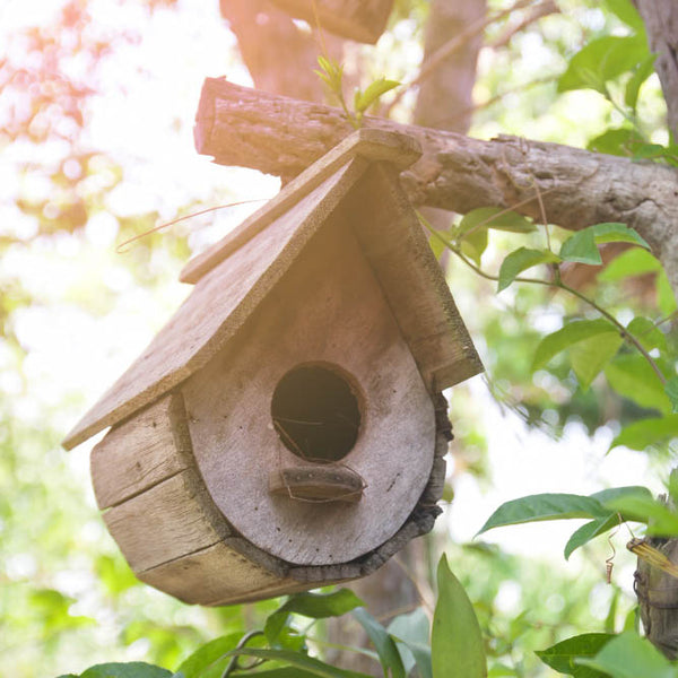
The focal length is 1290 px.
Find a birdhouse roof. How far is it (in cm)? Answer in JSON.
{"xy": [277, 251], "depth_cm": 60.8}
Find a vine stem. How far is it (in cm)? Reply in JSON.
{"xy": [566, 288], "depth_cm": 65.7}
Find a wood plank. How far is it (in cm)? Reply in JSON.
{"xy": [216, 306], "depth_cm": 64.1}
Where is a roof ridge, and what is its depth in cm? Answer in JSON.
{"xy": [305, 184], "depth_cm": 64.8}
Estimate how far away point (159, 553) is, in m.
0.646
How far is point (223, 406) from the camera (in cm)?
62.0
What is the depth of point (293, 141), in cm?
66.3
